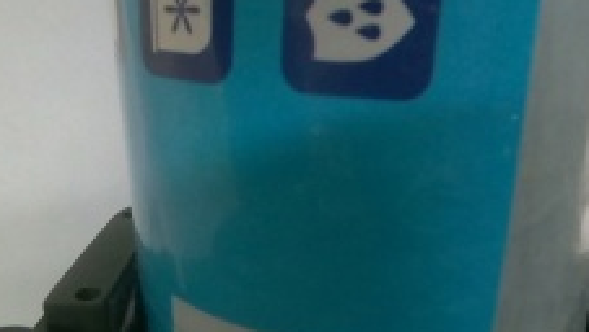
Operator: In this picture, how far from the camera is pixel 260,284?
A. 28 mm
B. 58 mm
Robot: B
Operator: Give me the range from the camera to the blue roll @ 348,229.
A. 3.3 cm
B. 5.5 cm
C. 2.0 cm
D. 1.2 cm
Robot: B
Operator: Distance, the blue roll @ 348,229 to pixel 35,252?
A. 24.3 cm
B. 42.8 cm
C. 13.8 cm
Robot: C
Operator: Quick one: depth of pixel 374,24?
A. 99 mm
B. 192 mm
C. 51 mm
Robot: C
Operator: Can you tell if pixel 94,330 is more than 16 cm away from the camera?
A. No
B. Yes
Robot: A
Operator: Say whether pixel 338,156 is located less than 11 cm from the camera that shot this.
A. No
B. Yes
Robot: B
